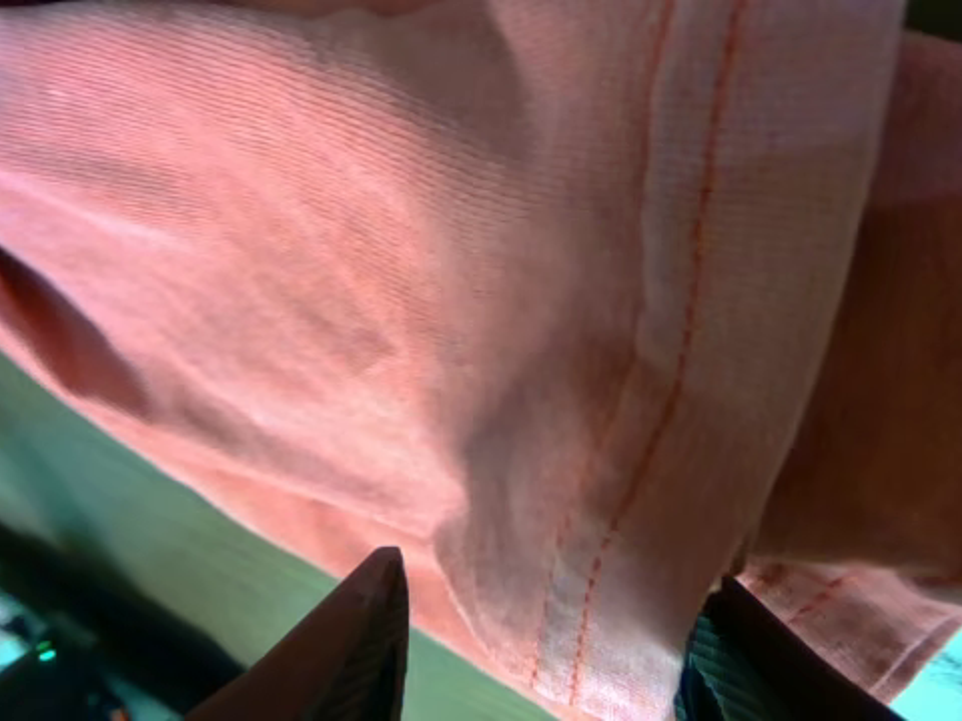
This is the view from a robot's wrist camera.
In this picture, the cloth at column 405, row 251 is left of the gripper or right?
Left.
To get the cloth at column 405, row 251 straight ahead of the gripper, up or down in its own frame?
Up.
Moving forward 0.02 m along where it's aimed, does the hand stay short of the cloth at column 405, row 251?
No.
